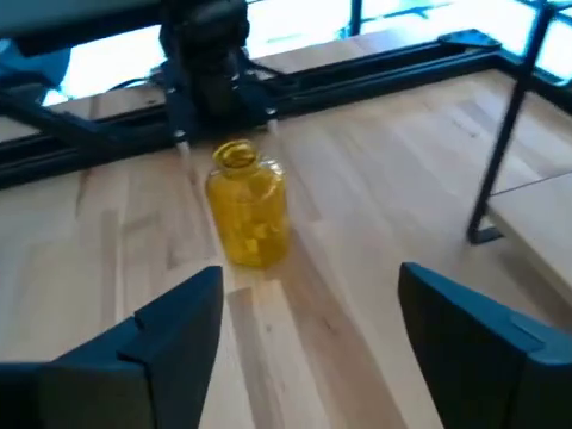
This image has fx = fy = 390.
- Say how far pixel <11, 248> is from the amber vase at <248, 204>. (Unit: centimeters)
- Approximately 25.6 centimeters.
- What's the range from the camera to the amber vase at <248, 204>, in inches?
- That's 11.0 inches.
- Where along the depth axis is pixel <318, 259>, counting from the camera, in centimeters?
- The depth is 32.5 centimeters.
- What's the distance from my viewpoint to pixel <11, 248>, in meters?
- I'd say 0.363 meters.
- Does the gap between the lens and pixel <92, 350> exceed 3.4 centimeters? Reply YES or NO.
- YES.
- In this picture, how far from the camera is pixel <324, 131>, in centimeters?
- 45.3 centimeters.
